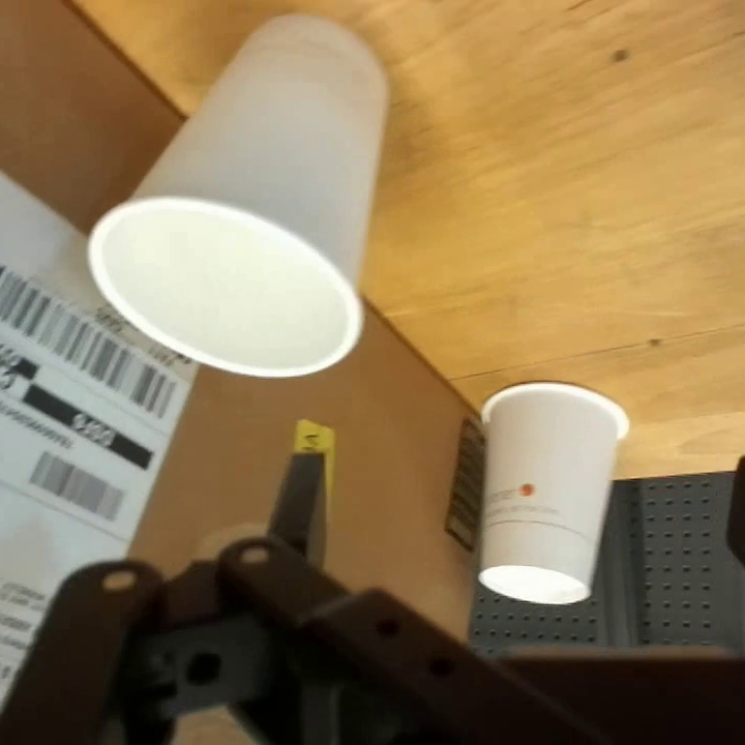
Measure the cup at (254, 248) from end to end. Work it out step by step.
Real size: about 12.5 cm
Edges: (173, 349), (386, 86)
Size in pixels = sqrt((386 - 173)^2 + (349 - 86)^2) = 338 px
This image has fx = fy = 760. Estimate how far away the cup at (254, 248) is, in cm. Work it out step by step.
Depth = focal length * real size / size in pixels = 760 * 12.5 / 338 = 28.1 cm
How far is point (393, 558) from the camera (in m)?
0.389
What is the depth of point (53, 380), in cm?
25.3
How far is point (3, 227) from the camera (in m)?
0.248
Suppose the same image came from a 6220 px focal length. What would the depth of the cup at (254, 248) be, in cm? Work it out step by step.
Depth = focal length * real size / size in pixels = 6220 * 12.5 / 338 = 230.0 cm
